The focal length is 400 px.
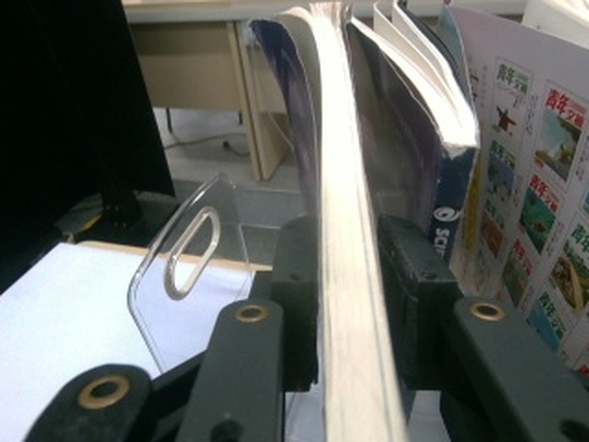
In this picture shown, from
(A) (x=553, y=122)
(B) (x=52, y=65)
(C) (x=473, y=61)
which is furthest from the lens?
(B) (x=52, y=65)

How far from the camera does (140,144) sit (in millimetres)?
1401

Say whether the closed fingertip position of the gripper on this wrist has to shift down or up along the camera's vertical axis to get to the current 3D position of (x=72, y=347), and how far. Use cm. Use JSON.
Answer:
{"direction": "down", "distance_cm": 11.2}

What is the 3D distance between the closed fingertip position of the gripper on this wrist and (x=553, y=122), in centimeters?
9.7

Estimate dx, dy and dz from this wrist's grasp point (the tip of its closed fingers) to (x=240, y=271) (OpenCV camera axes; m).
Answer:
(-0.071, 0.048, 0.322)

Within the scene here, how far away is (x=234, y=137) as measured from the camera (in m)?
2.197

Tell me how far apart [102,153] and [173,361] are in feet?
4.374

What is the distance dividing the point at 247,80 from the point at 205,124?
0.889m

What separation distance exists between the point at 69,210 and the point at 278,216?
1438 millimetres

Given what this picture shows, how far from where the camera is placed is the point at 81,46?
47.90 inches

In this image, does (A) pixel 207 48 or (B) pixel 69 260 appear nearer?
(B) pixel 69 260

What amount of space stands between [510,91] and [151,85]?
1.754 m

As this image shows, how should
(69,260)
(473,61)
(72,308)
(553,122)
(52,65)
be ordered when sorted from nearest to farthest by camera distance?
(553,122) < (473,61) < (72,308) < (69,260) < (52,65)

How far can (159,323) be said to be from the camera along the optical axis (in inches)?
10.59

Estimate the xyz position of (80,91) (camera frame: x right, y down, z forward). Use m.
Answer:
(-0.687, -0.417, 1.310)

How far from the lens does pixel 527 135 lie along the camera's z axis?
0.161 m

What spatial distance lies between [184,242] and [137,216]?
1.422 m

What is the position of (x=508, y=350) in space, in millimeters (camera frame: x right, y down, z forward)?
(32, 19, 58)

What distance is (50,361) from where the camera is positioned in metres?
0.374

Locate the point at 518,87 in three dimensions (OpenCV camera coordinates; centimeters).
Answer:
(9.1, -5.5, 15.9)

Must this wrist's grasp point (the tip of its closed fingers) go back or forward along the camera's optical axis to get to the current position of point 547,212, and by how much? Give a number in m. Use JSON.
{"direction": "forward", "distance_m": 0.044}

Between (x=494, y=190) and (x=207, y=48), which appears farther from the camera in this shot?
(x=207, y=48)

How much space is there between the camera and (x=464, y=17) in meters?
0.186

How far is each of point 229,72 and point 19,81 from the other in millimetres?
677

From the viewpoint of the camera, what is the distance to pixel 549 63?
13.9cm

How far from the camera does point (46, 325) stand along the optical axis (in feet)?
1.343

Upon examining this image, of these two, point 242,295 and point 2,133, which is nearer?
point 242,295
